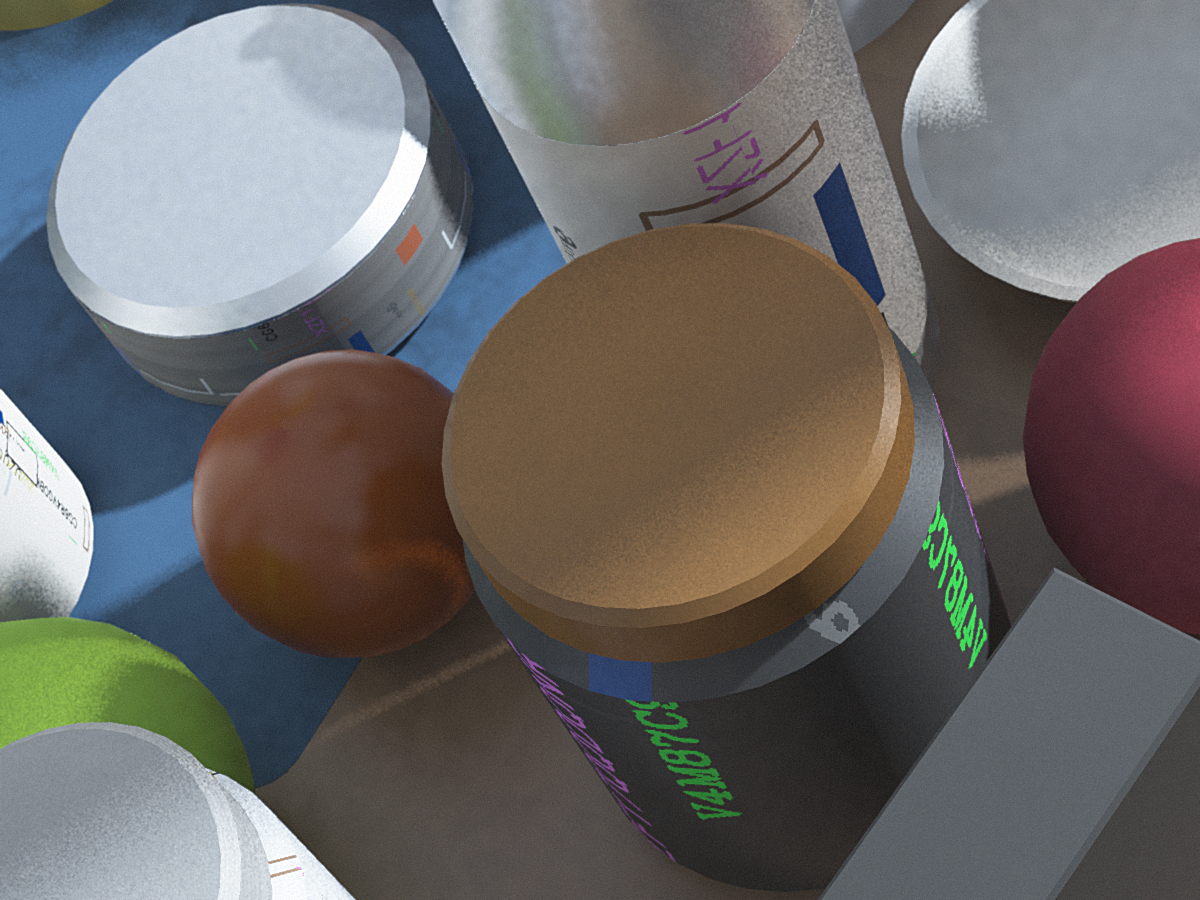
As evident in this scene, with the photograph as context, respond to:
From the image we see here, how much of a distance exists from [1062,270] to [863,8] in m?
0.080

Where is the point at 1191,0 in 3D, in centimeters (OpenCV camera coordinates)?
(11.6, -8.8, 51.3)

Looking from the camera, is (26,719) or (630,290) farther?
(26,719)

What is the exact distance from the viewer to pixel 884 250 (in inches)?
18.08

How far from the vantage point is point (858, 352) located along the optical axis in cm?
38.4

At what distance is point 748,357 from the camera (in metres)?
0.390

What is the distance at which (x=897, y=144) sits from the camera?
0.530m

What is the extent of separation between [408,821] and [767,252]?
142mm

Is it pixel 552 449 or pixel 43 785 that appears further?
pixel 552 449

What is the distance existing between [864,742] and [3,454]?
18.4 cm

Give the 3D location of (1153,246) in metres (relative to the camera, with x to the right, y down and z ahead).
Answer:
(0.105, -0.039, 0.495)

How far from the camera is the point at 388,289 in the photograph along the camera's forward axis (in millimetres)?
524

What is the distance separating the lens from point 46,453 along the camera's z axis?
0.520 meters

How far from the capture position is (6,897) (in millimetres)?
355

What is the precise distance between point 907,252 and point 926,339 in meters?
0.023

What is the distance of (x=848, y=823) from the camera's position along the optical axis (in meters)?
0.425
